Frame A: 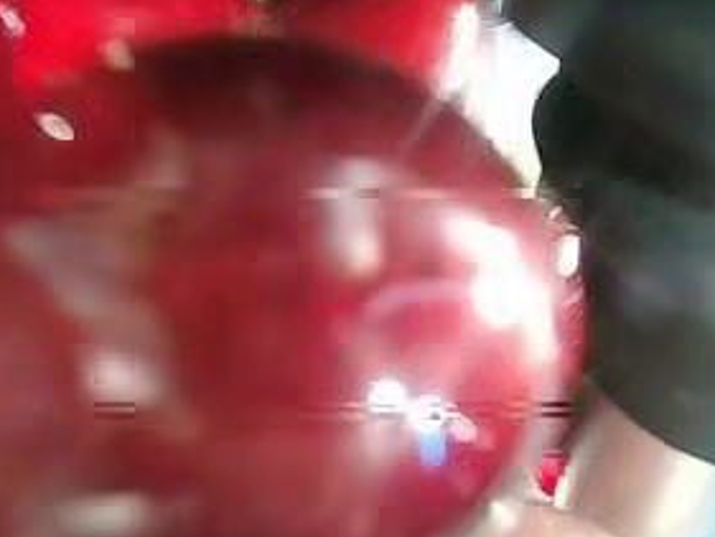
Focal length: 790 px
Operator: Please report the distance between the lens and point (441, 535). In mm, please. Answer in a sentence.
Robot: In this image, the depth of point (441, 535) is roughly 61 mm.
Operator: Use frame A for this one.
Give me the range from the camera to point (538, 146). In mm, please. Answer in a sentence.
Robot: The distance from the camera to point (538, 146) is 71 mm.
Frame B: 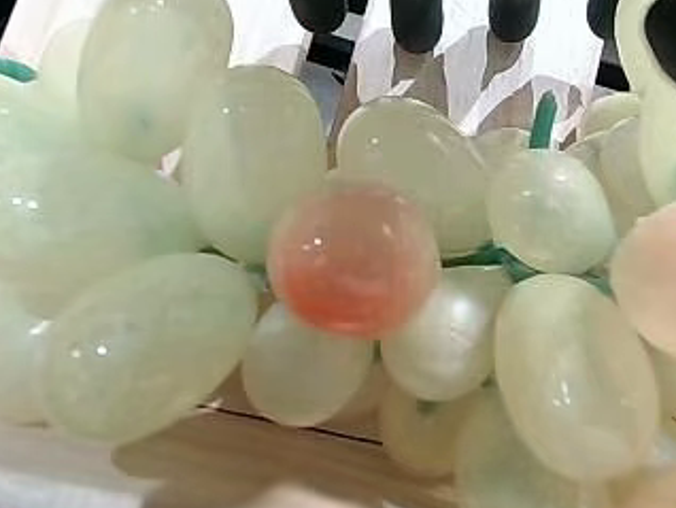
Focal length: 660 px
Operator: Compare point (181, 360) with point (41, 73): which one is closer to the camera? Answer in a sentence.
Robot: Of point (181, 360) and point (41, 73), the one in front from the camera's view is point (181, 360).
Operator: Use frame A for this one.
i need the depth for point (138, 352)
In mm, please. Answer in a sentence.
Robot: Point (138, 352) lies at roughly 51 mm from the camera.
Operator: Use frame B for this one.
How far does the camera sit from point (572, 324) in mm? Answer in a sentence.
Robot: The distance between the lens and point (572, 324) is 100 mm.
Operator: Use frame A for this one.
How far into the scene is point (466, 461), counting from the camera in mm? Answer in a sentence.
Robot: Seen from the camera, point (466, 461) lies at a depth of 60 mm.
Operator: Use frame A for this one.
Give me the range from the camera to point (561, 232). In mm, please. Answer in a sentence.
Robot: Point (561, 232) sits 68 mm from the camera.
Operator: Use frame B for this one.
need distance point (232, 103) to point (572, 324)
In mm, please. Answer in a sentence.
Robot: As the crow flies, point (232, 103) to point (572, 324) is 65 mm.
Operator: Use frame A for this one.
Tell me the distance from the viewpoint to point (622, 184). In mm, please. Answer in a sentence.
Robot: Along the camera's viewing axis, point (622, 184) is 64 mm out.
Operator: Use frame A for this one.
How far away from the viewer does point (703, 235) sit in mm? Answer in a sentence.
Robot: Point (703, 235) has a depth from the camera of 62 mm.
